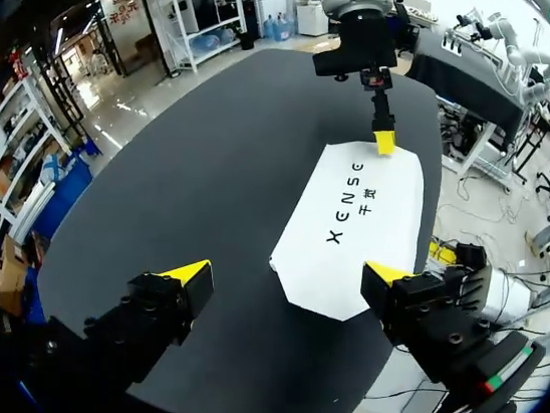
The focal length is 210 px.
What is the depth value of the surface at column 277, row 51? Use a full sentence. The camera depth at the surface at column 277, row 51 is 65.6 cm.
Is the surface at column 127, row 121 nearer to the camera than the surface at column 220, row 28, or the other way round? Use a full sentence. Of the surface at column 220, row 28 and the surface at column 127, row 121, nearest the camera position is the surface at column 127, row 121.
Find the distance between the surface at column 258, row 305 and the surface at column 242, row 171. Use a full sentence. The actual distance between the surface at column 258, row 305 and the surface at column 242, row 171 is close to 21.5 cm.
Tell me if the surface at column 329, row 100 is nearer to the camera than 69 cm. Yep
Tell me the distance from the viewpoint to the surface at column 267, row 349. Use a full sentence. The camera depth at the surface at column 267, row 349 is 21.1 cm.
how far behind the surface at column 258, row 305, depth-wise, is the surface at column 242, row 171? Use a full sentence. The front-to-back separation from the surface at column 258, row 305 back to the surface at column 242, row 171 is 11.0 cm.
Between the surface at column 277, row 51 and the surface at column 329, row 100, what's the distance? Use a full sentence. The direct distance between the surface at column 277, row 51 and the surface at column 329, row 100 works out to 42.8 cm.
